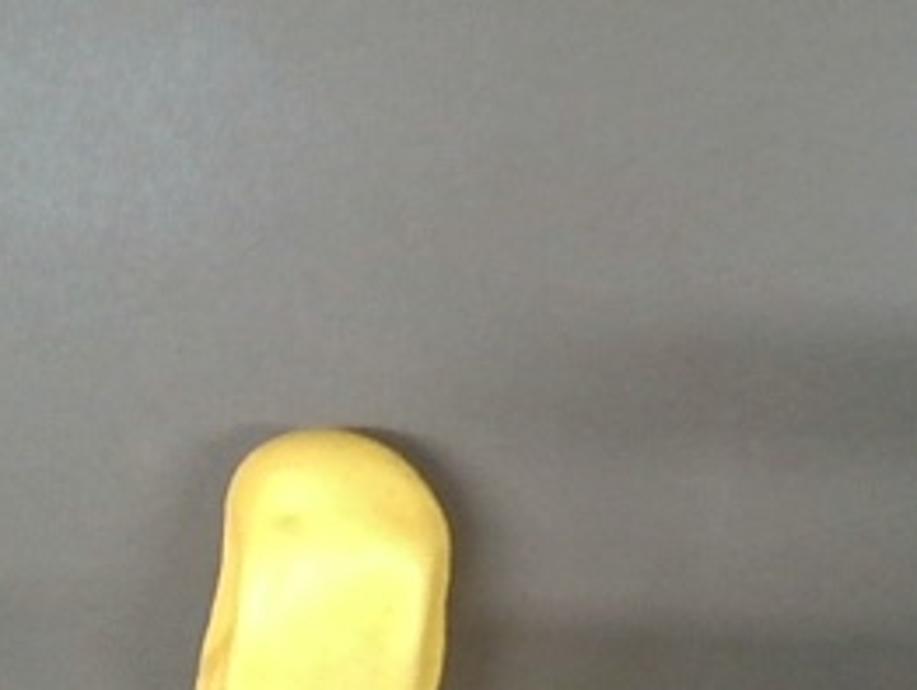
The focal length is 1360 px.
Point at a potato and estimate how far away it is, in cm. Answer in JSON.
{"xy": [330, 625], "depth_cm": 28.4}
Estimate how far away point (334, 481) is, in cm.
28.3
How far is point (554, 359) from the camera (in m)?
0.334
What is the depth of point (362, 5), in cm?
32.5
